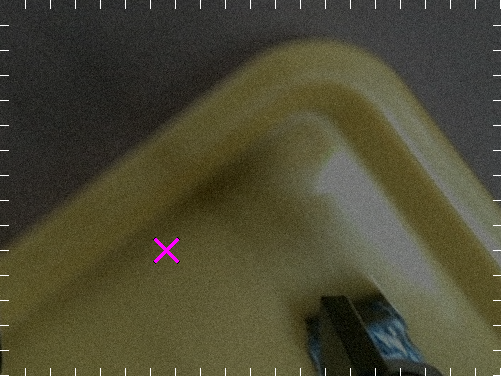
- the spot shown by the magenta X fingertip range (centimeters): 5.6
